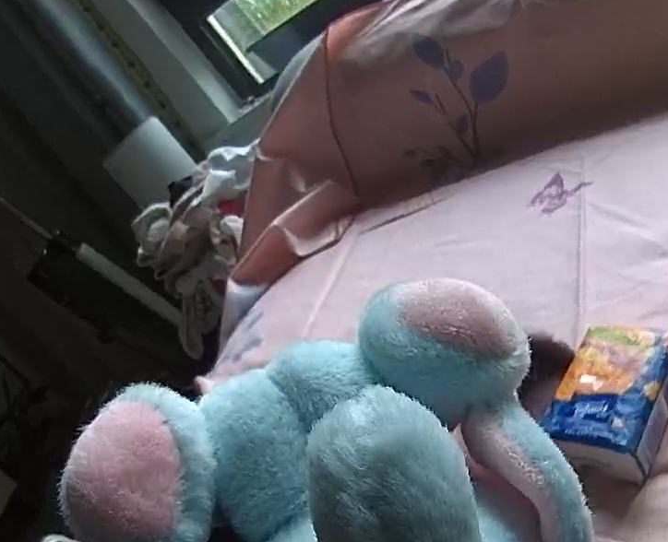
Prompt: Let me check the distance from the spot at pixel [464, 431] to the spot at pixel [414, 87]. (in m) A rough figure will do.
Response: 0.56

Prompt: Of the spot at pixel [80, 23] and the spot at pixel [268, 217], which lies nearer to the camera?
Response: spot at pixel [268, 217]

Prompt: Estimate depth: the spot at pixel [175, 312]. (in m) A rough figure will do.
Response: 1.45

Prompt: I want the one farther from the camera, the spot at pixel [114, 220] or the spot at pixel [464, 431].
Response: spot at pixel [114, 220]

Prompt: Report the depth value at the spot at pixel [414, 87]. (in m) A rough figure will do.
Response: 0.60

